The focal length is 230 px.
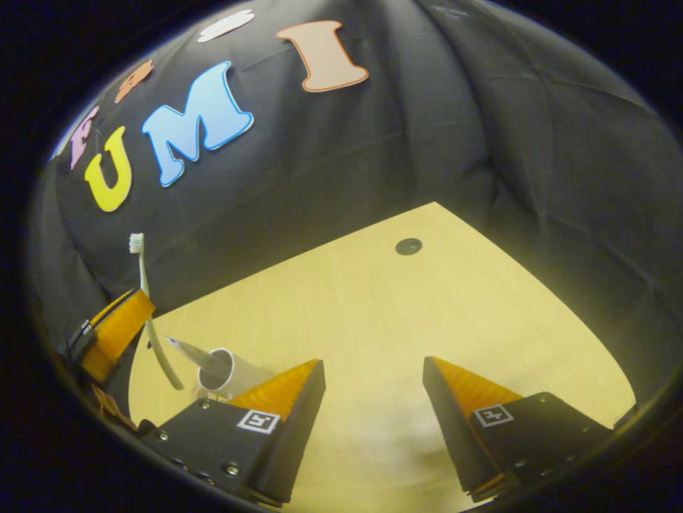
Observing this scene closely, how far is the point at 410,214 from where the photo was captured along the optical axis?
0.542 meters

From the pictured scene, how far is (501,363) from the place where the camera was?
0.607 feet

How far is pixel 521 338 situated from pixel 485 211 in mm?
475

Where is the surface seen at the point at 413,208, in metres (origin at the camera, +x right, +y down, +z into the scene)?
(0.190, -0.149, 0.583)

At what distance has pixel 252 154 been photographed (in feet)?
1.504

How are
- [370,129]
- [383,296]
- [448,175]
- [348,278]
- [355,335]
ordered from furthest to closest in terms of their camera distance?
1. [448,175]
2. [370,129]
3. [348,278]
4. [383,296]
5. [355,335]

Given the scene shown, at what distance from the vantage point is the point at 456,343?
0.775 ft

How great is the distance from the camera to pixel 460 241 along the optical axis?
1.275 feet

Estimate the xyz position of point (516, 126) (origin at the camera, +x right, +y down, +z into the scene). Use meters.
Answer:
(0.350, -0.318, 0.294)

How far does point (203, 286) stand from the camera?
64.0 cm

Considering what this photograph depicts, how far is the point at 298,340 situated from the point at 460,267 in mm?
296

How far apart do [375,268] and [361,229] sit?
0.587 feet

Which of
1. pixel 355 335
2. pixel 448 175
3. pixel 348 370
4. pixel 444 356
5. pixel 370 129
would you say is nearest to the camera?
pixel 444 356

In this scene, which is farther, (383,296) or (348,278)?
(348,278)

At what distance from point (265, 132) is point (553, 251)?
695mm

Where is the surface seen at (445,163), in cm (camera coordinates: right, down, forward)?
(25.9, -27.5, 49.9)

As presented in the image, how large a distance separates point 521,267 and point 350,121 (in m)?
0.495

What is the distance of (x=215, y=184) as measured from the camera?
19.22 inches

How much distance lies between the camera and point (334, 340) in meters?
0.315

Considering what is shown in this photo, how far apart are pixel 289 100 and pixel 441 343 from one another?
23.63 inches

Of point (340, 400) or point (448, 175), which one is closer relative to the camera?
point (340, 400)

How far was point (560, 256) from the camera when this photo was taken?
300mm

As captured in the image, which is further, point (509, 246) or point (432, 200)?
point (432, 200)
